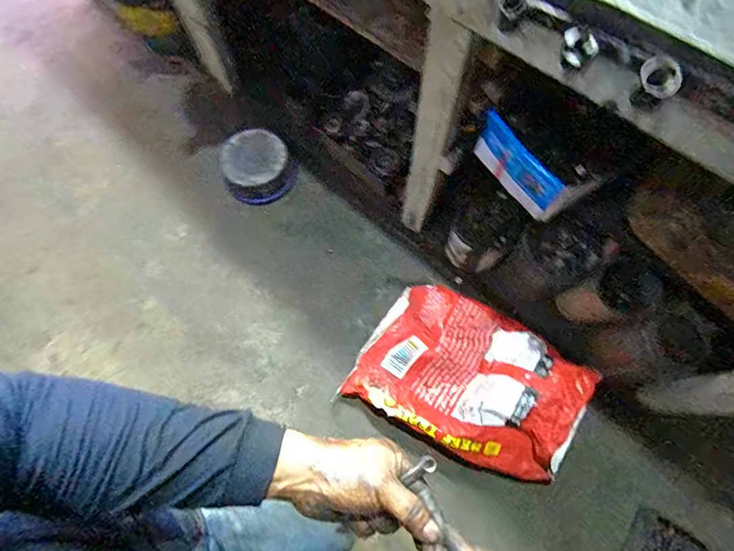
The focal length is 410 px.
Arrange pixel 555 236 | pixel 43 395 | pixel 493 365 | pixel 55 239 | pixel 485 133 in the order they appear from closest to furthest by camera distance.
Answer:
1. pixel 43 395
2. pixel 485 133
3. pixel 555 236
4. pixel 493 365
5. pixel 55 239

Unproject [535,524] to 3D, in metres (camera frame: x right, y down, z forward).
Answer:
(0.432, 0.637, 1.046)

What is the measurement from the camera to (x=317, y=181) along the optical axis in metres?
1.27

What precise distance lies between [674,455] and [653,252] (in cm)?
58.5

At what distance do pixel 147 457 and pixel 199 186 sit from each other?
1.12m

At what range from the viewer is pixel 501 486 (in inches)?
43.02

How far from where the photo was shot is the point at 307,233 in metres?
1.26

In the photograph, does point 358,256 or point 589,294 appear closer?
point 589,294

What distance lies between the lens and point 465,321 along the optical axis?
3.357ft

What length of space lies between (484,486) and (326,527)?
2.206 ft

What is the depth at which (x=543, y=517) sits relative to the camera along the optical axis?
104.8 centimetres

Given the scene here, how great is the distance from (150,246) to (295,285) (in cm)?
47.3

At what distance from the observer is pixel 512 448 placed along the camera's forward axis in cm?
93.8

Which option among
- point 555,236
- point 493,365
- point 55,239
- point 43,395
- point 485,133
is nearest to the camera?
point 43,395

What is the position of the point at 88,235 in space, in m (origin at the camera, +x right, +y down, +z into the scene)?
(-0.860, -0.124, 1.263)

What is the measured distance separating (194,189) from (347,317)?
0.64m

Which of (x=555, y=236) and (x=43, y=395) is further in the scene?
(x=555, y=236)

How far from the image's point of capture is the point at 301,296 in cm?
119.4

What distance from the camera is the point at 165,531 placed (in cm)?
40.7

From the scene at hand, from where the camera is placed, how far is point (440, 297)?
3.427ft

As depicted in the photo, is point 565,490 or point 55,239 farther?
point 55,239

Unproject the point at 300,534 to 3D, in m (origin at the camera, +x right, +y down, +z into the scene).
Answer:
(-0.087, 0.340, 0.537)
